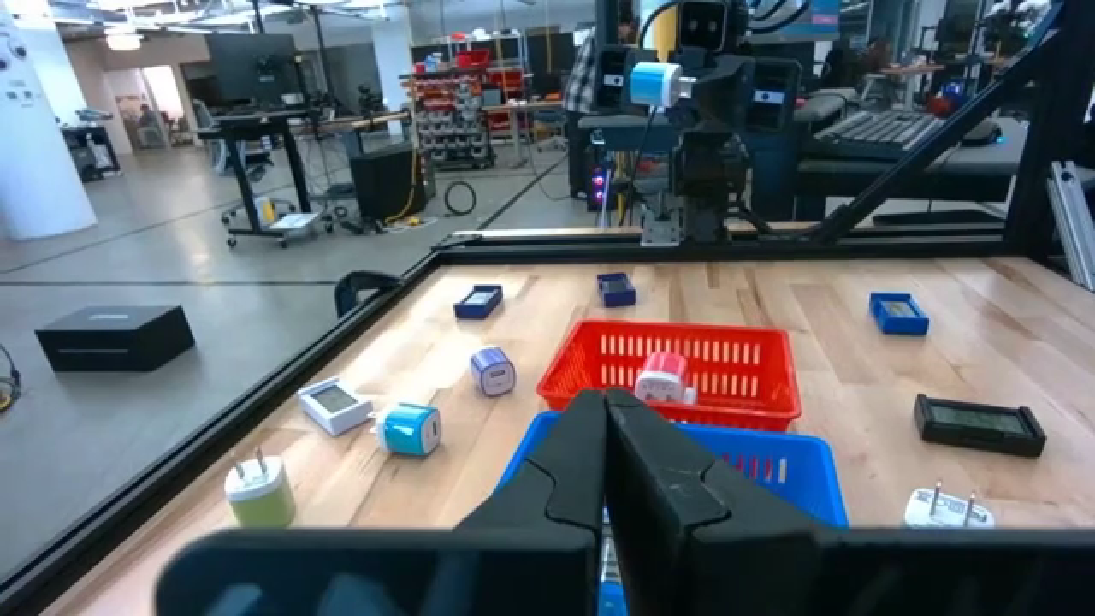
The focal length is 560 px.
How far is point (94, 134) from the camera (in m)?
4.802
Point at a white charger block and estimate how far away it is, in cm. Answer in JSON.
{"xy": [332, 404], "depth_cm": 42.9}
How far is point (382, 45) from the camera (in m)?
4.615
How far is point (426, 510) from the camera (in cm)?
33.4
